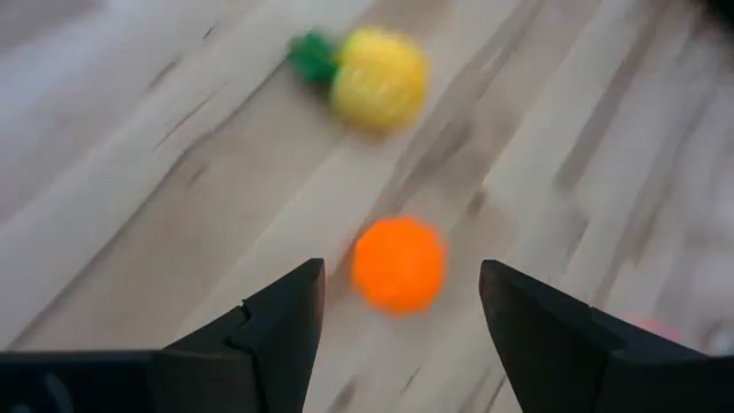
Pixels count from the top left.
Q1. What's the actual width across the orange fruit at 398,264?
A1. The orange fruit at 398,264: about 4.8 centimeters.

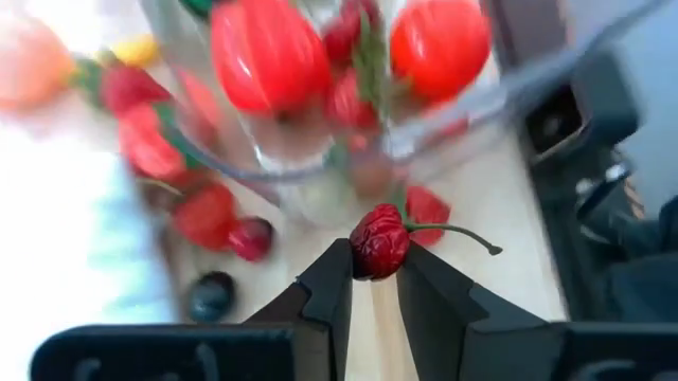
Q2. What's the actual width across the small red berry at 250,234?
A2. The small red berry at 250,234: about 2.1 centimeters.

